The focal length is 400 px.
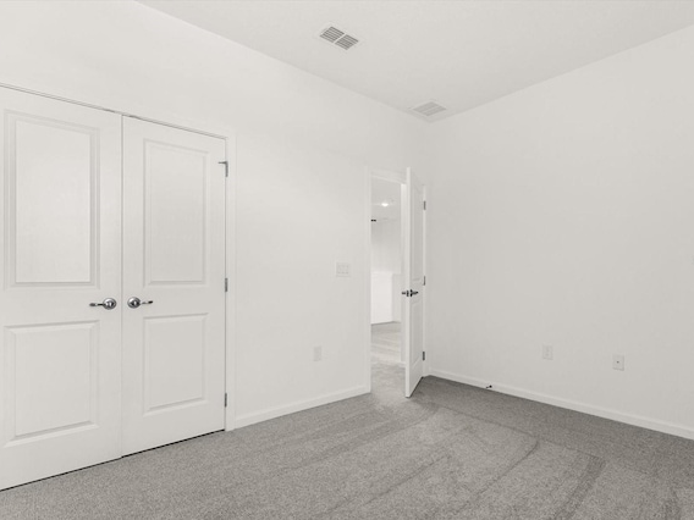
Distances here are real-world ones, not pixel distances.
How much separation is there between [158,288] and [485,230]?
315 cm

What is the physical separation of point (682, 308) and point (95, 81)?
430 centimetres

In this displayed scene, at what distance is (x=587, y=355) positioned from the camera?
3.41m

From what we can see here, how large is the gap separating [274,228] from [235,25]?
1.50 meters

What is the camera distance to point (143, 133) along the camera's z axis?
2.61 metres

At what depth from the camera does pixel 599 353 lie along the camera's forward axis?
3.34m

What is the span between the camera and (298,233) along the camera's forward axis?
342 cm

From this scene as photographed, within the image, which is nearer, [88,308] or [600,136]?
[88,308]

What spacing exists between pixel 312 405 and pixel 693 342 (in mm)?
2966

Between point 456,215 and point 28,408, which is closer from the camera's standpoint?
point 28,408

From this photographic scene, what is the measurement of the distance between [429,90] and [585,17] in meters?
1.42

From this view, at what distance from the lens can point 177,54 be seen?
2.75m

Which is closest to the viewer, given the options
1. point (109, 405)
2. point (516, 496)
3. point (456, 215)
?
point (516, 496)

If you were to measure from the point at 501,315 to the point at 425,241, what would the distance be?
1.18 m

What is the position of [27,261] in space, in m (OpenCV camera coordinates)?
(-1.79, 0.01, 2.22)

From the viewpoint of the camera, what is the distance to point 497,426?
9.97 ft

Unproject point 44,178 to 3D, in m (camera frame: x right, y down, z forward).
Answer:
(-1.73, -0.47, 2.27)

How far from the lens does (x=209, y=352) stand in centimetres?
289

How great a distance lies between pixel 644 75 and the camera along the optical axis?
3100 millimetres

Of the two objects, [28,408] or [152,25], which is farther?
[152,25]

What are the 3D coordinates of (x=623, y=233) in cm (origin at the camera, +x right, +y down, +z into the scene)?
(225, -21, 320)

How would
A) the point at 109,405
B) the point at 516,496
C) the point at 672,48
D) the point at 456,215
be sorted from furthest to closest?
1. the point at 456,215
2. the point at 672,48
3. the point at 109,405
4. the point at 516,496

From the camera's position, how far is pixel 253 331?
3.13 m
